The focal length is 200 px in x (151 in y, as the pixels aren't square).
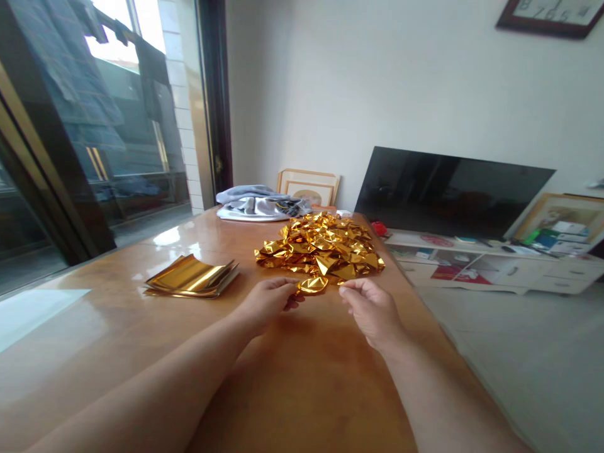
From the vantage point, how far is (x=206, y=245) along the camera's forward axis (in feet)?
5.77

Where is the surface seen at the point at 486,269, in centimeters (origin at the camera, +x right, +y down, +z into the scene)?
(162.6, 50.3, 162.5)

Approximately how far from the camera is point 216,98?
3.915 ft

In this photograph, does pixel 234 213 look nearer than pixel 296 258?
No

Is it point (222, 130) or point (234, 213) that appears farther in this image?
point (222, 130)

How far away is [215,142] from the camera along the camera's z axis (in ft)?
4.27

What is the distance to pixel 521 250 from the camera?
4.919 feet

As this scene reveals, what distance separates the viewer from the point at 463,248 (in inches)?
56.66

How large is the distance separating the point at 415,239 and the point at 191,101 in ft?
6.16

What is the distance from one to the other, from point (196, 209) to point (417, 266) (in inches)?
71.45

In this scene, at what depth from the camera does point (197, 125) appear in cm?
124.4

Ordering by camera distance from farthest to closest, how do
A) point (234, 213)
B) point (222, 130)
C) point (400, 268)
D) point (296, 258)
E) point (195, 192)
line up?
point (195, 192)
point (222, 130)
point (234, 213)
point (400, 268)
point (296, 258)

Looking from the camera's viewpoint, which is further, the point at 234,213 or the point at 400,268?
the point at 234,213

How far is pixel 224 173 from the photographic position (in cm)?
143.9

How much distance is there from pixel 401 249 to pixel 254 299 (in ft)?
5.16

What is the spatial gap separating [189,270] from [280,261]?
0.21m

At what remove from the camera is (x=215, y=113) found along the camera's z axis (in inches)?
48.41

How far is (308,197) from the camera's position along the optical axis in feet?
5.57

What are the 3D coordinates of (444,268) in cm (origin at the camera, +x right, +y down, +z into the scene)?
(134.2, 53.1, 176.4)

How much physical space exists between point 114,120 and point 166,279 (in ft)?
6.68

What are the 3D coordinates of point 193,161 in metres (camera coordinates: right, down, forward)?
(-0.722, -0.574, 1.436)

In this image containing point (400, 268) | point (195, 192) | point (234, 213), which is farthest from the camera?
point (195, 192)

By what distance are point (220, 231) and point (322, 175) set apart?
3.290ft
